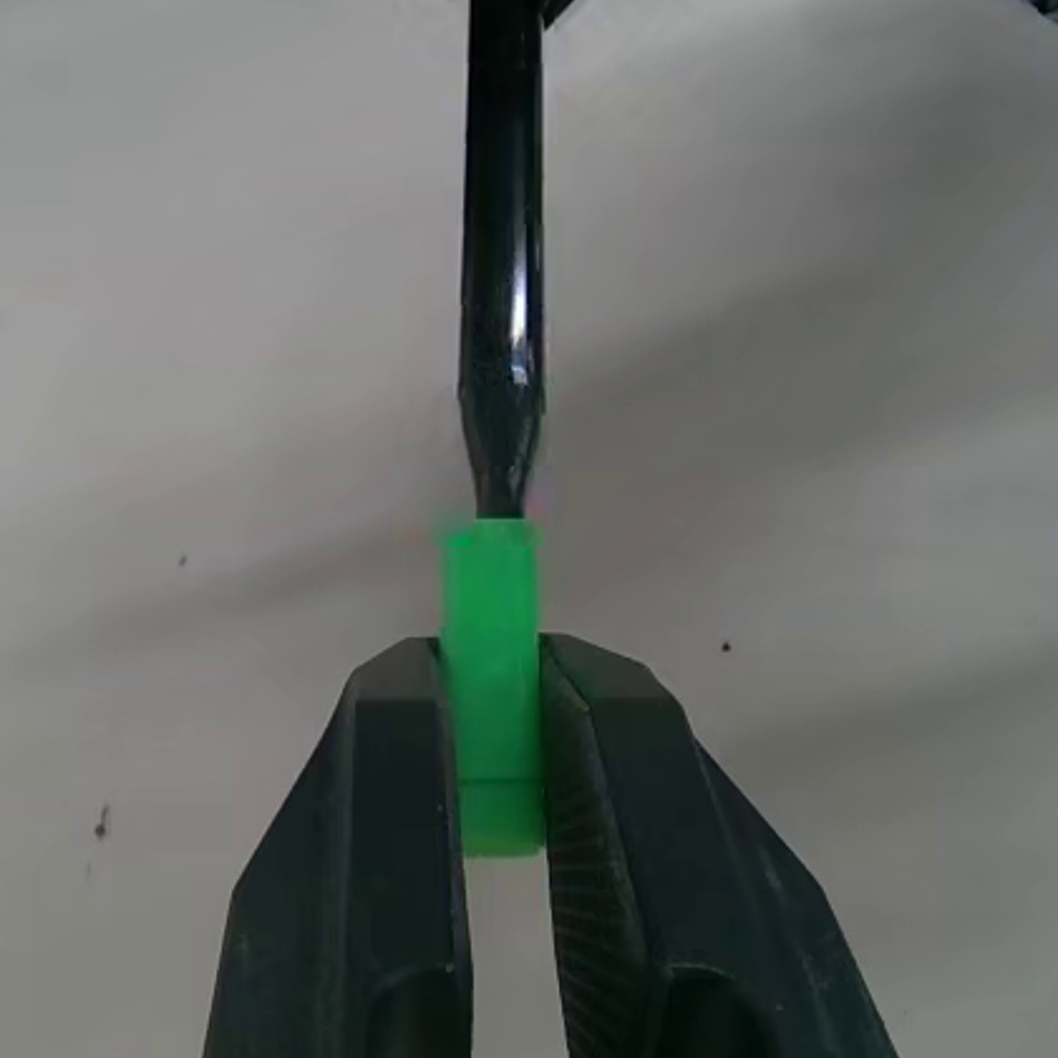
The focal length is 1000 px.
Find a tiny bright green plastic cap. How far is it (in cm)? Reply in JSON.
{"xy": [494, 661], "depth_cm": 9.4}
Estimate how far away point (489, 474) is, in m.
0.11
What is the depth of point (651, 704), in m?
0.08
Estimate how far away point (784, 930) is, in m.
0.06
